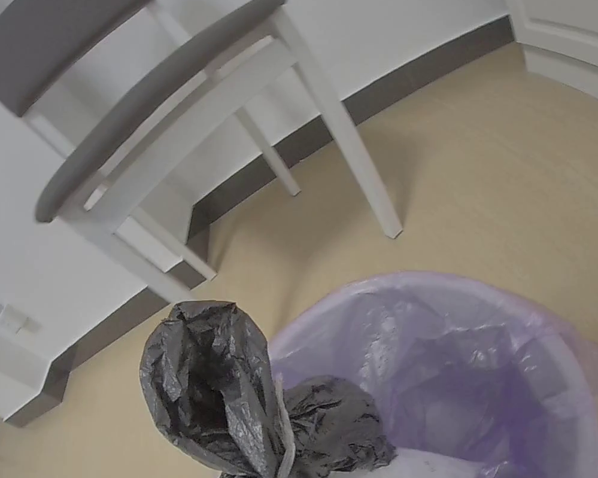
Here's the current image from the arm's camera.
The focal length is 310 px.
What's the as-the-crow-flies distance from point (x=310, y=331) to point (x=173, y=214), in cm?
74.9 centimetres.
What's the as-the-crow-flies distance from point (x=87, y=434) to point (x=315, y=195), in cm?
95.4 centimetres.
What's the as-the-crow-flies distance from point (x=84, y=459) to point (x=415, y=40), in cm?
152.9 centimetres.
Identify the one closer to the camera: point (x=310, y=331) or point (x=84, y=459).
Point (x=310, y=331).
For this image, determine the depth of point (x=415, y=40). I need it in cm.
84.0 centimetres.
what is distance of point (x=173, y=214) to the camera
I need it in cm.
86.3 centimetres.
